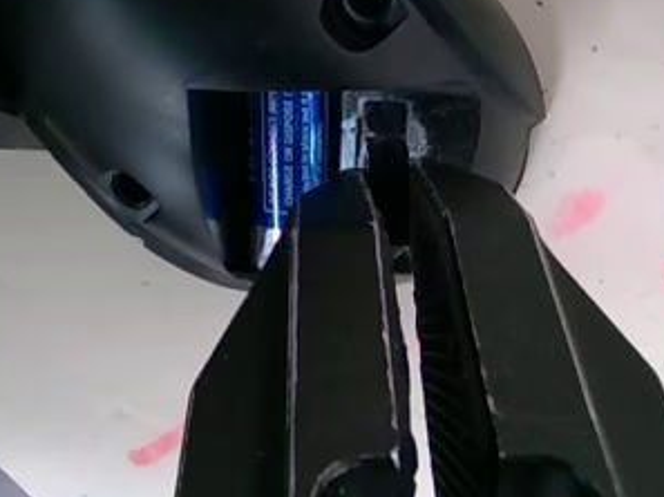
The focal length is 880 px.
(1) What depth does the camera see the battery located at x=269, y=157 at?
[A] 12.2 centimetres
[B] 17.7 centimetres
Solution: [A] 12.2 centimetres
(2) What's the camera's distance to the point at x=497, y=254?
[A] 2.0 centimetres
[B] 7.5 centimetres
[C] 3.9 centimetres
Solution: [B] 7.5 centimetres
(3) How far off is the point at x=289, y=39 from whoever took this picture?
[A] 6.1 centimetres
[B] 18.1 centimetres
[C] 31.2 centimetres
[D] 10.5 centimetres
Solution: [D] 10.5 centimetres
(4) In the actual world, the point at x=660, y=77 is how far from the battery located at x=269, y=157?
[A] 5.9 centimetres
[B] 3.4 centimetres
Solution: [A] 5.9 centimetres
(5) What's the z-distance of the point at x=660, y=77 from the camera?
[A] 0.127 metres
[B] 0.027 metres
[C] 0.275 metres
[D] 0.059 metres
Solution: [A] 0.127 metres
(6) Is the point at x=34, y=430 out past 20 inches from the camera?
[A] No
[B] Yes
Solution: [A] No
